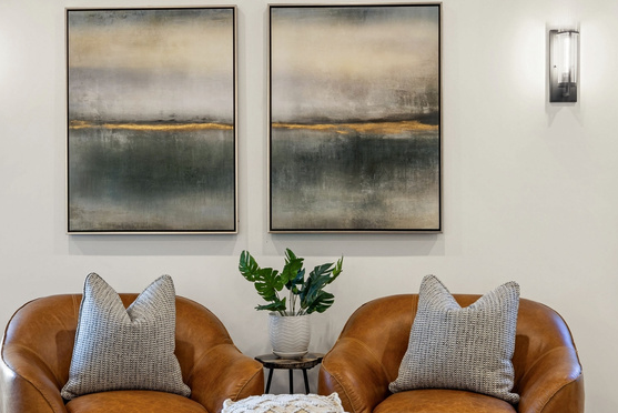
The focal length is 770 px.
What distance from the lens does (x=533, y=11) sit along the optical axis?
3742mm

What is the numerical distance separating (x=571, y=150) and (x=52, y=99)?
2.49 meters

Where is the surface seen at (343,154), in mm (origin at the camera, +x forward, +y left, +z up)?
(3660, -159, 243)

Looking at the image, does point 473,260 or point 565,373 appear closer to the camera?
point 565,373

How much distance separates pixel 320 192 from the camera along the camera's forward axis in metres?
3.65

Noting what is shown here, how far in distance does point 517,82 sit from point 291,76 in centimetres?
107

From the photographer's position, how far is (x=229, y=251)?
3676mm

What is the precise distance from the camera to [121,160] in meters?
3.62

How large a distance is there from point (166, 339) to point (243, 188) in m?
0.89

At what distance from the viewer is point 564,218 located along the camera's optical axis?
3729 mm

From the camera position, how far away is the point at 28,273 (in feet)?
11.9

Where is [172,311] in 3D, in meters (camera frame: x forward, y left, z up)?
(3.20, 0.58, -0.44)

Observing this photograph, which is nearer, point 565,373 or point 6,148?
point 565,373

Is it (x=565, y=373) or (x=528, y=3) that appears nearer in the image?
(x=565, y=373)

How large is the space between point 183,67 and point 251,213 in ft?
2.52

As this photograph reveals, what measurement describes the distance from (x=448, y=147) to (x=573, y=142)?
0.58m

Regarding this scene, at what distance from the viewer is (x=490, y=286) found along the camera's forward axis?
372cm

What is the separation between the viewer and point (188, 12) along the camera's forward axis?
12.0ft

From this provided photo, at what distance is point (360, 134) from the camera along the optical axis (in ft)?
12.0

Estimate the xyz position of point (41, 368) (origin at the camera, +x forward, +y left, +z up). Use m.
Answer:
(3.05, 1.09, -0.66)

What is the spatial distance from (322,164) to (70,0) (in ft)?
4.76
